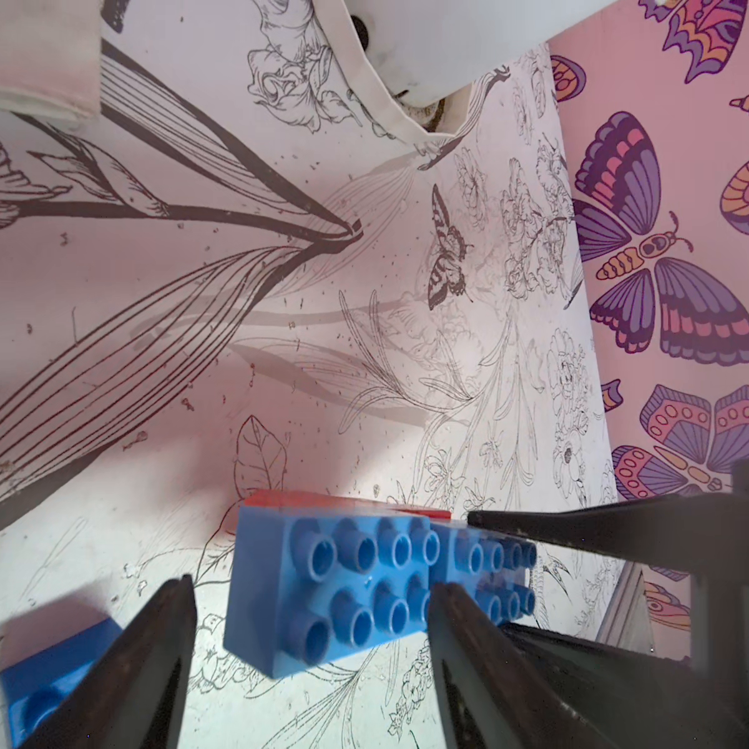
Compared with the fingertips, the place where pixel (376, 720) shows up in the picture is lower.
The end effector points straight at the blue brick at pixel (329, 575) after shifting 0.3 centimeters right and 0.3 centimeters up.
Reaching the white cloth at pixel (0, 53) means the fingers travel 9.6 centimeters left, 11.1 centimeters up and 9.3 centimeters forward.
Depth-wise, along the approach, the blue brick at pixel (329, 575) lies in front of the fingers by 0.5 centimeters.
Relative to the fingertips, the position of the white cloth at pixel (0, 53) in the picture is higher.
